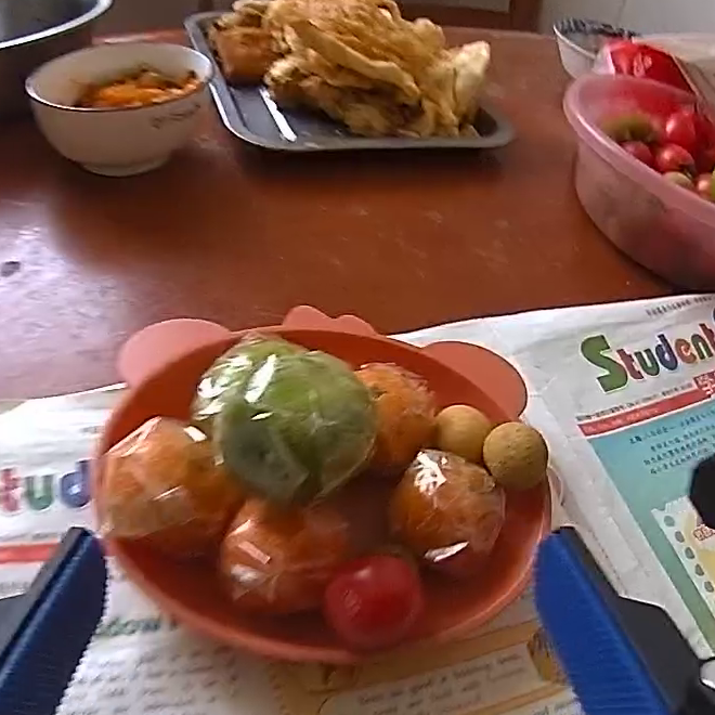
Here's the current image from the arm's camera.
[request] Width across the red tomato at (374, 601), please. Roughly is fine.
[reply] 3 centimetres
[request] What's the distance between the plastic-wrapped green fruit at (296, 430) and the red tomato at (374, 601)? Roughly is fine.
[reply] 5 centimetres
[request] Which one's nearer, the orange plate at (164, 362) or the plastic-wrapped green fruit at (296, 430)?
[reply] The plastic-wrapped green fruit
